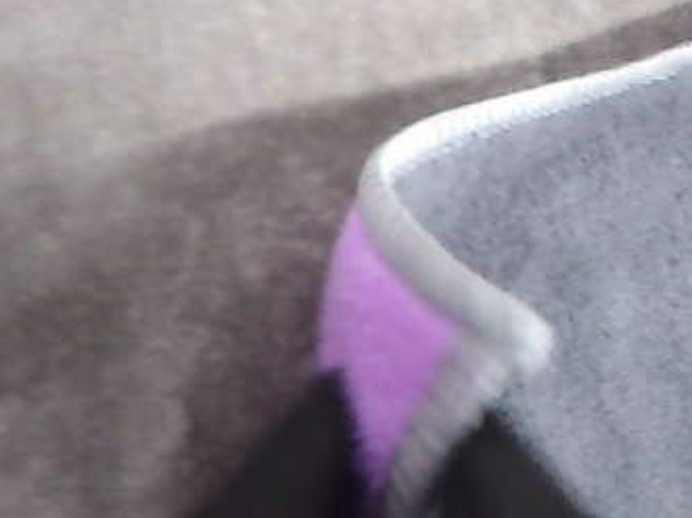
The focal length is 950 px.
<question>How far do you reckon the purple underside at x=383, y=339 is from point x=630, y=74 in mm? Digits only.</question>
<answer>89</answer>
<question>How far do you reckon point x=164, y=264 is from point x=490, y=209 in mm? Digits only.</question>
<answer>56</answer>
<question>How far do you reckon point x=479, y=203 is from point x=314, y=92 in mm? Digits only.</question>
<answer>33</answer>
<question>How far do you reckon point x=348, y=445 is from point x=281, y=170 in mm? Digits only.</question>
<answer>47</answer>
